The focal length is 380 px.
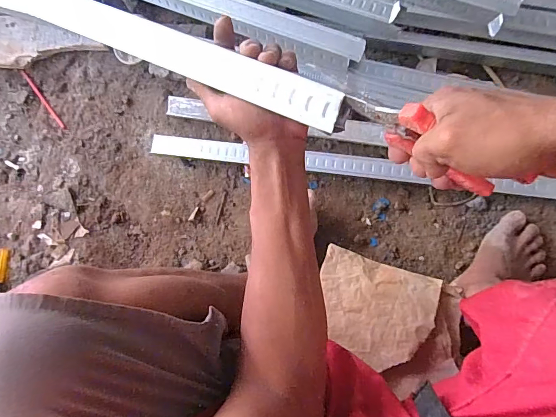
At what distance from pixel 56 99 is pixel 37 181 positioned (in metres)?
0.167

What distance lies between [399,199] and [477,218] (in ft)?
0.413

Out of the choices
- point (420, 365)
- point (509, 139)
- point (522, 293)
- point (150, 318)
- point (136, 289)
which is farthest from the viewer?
point (420, 365)

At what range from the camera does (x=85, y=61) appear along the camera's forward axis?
2.411ft

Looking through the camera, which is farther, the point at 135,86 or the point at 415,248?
the point at 135,86

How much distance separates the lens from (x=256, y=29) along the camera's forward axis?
582 millimetres

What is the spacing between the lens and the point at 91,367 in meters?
0.252

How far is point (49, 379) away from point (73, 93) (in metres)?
0.658

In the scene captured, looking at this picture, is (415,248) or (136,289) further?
(415,248)

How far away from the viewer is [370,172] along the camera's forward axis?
64.8 centimetres

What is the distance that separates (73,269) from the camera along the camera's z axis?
1.001ft

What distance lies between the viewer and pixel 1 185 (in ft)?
2.395

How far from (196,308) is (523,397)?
0.261 metres

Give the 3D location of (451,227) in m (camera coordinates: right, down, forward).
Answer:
(0.289, 0.031, 0.656)

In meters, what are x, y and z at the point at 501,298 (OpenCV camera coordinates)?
(0.212, 0.086, 0.376)

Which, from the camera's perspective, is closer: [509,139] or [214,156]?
[509,139]

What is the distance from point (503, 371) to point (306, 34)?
1.590ft

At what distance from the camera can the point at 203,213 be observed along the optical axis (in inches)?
27.61

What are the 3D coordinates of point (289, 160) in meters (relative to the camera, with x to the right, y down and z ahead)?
(0.010, -0.043, 0.345)

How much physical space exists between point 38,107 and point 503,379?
85.1 cm

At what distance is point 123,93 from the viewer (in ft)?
2.384

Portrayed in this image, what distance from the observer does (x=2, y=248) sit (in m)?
0.712

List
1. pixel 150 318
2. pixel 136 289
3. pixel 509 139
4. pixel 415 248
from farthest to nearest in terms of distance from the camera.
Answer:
pixel 415 248 → pixel 136 289 → pixel 150 318 → pixel 509 139
